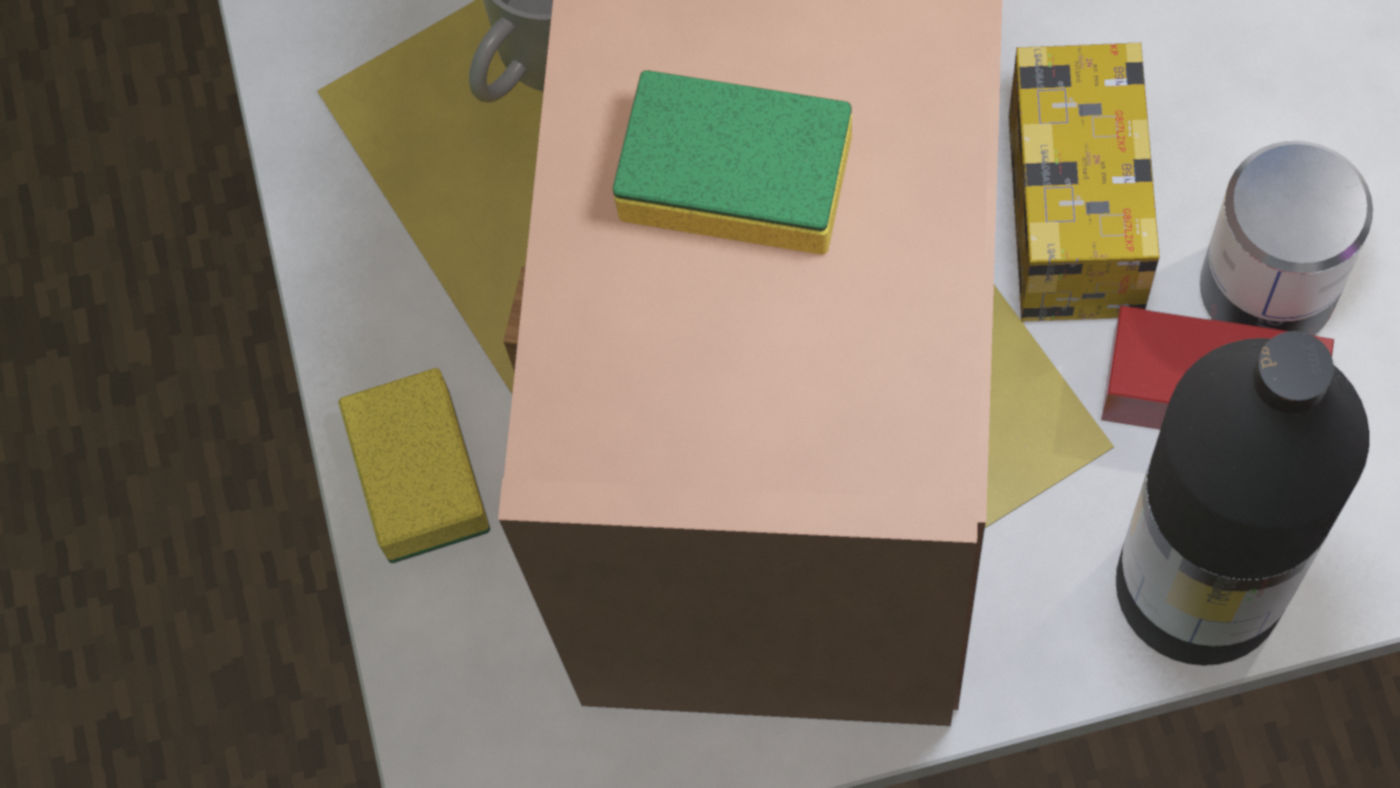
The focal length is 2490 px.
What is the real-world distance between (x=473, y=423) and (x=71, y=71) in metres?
1.176

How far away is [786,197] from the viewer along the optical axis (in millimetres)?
1012

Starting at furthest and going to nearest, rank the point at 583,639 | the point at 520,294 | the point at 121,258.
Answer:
1. the point at 121,258
2. the point at 520,294
3. the point at 583,639

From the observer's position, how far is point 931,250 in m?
1.032

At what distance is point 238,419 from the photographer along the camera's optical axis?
224.4 cm

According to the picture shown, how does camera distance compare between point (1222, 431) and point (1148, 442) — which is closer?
point (1222, 431)

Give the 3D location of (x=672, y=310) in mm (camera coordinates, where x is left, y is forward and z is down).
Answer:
(11, 1030, -34)

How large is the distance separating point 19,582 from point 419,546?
0.995 m

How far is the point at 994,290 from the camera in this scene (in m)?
1.363

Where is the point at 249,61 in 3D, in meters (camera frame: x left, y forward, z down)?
(0.261, 1.447, -0.193)

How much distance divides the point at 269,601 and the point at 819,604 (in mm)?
1181

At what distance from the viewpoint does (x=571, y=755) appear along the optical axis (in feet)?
4.228

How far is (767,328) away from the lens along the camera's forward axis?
1.024 meters

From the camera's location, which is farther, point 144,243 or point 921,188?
point 144,243

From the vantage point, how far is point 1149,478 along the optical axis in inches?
45.13

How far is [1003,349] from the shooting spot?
53.18 inches

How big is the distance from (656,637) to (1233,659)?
0.321m
